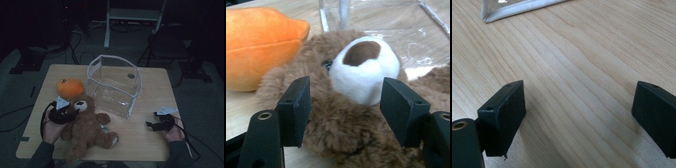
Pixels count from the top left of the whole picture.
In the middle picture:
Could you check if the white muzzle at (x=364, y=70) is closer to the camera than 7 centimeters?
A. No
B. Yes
A
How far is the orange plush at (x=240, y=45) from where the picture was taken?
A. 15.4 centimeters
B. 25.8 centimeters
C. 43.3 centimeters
A
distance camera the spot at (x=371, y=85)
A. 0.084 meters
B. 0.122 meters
B
